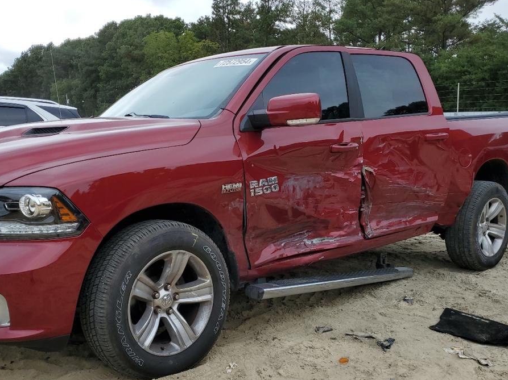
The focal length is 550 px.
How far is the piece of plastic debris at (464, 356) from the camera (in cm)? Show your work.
Edges: (445, 348), (491, 365)
Physical size ≈ 29.4 cm
Apparent size = √((491 - 445)² + (365 - 348)²) = 49 px
Depth = focal length × physical size / apparent size = 550 × 29.4 / 49 = 330.0 cm
